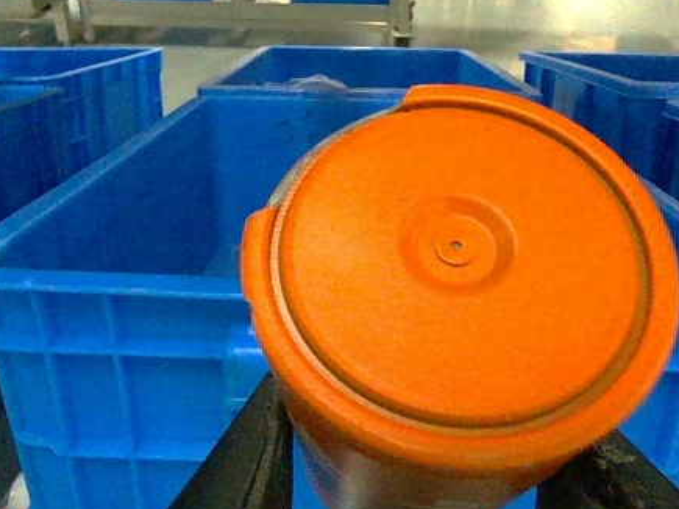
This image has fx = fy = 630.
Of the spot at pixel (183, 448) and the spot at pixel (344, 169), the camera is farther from the spot at pixel (183, 448).
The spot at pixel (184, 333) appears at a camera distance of 229 mm.
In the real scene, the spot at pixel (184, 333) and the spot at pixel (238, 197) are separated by 414 mm, point to point.
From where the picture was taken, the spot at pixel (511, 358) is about 60 mm away.
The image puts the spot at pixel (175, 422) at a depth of 247 mm.
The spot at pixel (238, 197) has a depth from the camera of 631 mm.
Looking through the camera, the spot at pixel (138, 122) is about 936 mm away.
